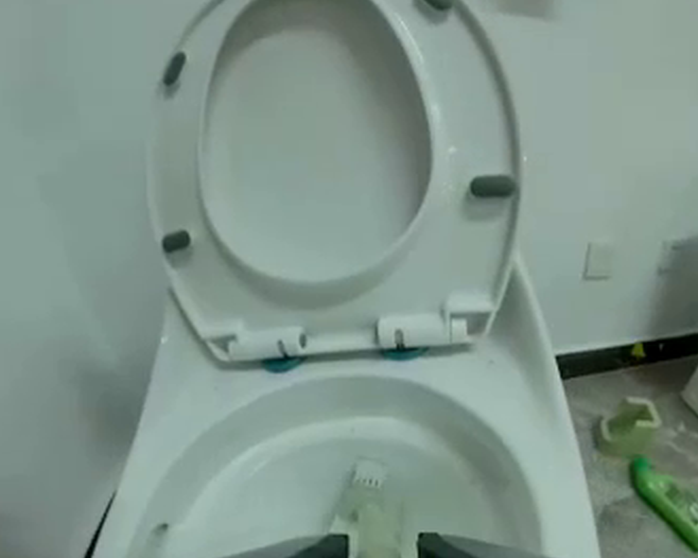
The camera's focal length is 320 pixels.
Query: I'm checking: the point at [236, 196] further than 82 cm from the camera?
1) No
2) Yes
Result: 1
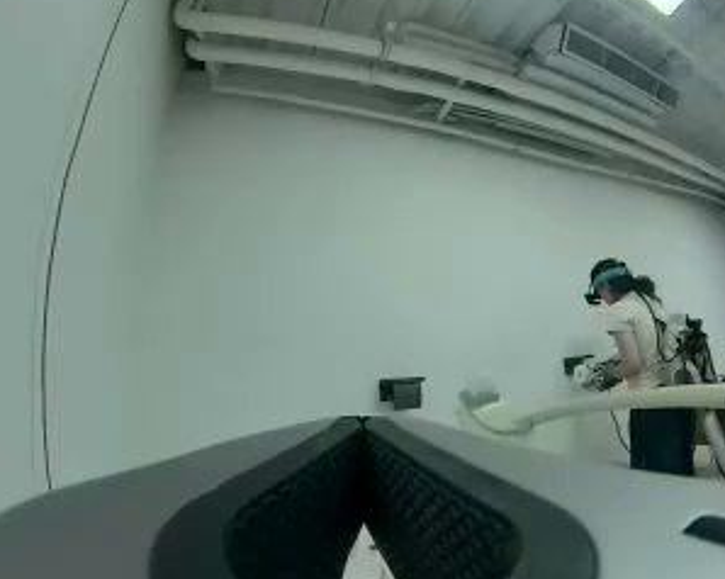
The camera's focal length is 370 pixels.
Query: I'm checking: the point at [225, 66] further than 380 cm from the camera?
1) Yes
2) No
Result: 2
